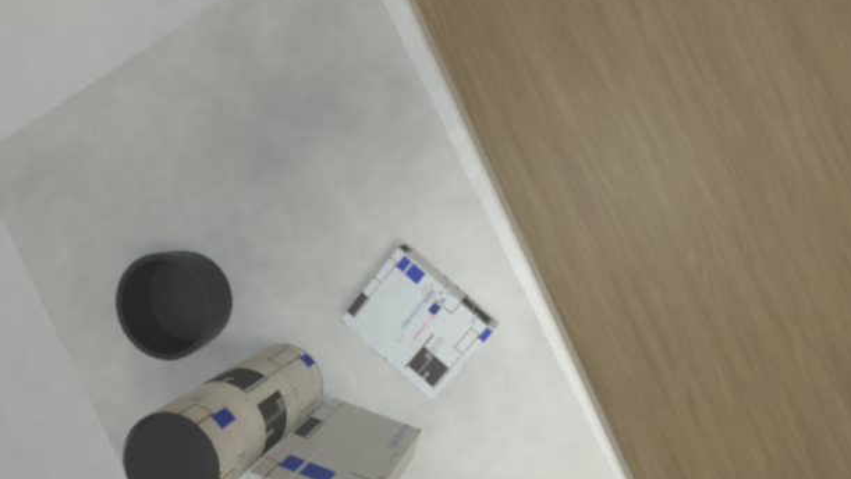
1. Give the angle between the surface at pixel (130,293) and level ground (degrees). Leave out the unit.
88
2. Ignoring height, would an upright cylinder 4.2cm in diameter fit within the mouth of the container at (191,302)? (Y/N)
Y
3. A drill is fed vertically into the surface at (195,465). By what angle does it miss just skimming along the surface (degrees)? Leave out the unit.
90
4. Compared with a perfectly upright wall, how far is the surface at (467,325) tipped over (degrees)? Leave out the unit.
90
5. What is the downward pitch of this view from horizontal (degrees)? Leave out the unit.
73
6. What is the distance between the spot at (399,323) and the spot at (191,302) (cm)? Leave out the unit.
15.1
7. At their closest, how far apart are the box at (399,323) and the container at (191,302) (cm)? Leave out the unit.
8.1
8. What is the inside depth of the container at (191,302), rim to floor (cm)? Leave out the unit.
2.7
